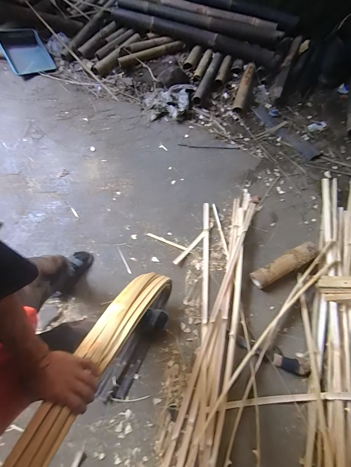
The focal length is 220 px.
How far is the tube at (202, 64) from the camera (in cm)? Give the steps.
Edge pixels: (211, 49), (196, 78)
Real size ≈ 22.6 cm
Size in pixels = √((211 - 196)² + (78 - 49)²) = 33 px
Distance from the camera = focal length · real size / size in pixels = 220 · 22.6 / 33 = 150.7 cm
